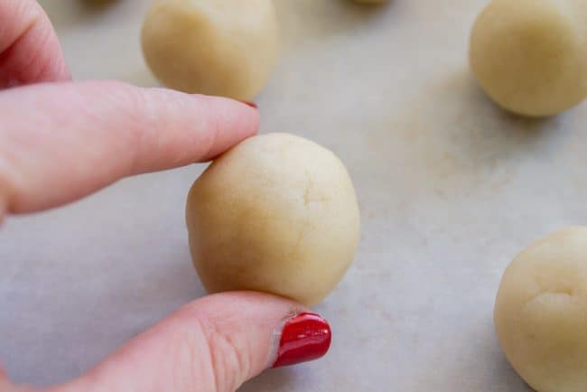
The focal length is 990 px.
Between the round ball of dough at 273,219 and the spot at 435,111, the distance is 3in.
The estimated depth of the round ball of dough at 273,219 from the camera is 7in.
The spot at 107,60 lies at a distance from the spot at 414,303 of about 4in.
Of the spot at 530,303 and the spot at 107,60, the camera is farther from the spot at 107,60.
